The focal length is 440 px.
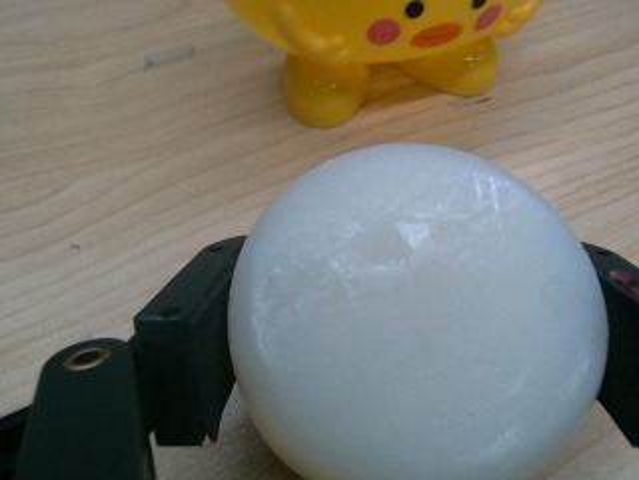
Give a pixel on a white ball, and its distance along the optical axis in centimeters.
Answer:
(416, 309), 6.7 centimeters

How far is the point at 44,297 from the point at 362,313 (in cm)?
10.3

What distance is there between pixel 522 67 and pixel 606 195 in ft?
0.234

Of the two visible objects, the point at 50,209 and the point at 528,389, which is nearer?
the point at 528,389

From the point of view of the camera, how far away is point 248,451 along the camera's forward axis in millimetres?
105

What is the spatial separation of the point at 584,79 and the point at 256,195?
148mm

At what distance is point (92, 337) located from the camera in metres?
0.122

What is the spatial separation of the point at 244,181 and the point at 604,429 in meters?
0.128

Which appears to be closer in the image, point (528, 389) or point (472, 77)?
point (528, 389)

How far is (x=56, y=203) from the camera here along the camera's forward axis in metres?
0.146

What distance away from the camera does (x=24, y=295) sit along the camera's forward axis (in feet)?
0.424

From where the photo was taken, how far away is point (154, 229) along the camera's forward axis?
5.52 inches

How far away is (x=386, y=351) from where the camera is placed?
6.6 centimetres

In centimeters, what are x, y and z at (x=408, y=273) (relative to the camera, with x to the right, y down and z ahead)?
(1.4, 0.5, 6.9)

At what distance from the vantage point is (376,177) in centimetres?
7.8

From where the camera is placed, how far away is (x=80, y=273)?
13.3 cm

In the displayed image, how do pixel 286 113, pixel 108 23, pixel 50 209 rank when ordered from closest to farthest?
1. pixel 50 209
2. pixel 286 113
3. pixel 108 23

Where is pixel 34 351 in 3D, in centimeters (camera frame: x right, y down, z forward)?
(-7.4, 2.9, 12.1)
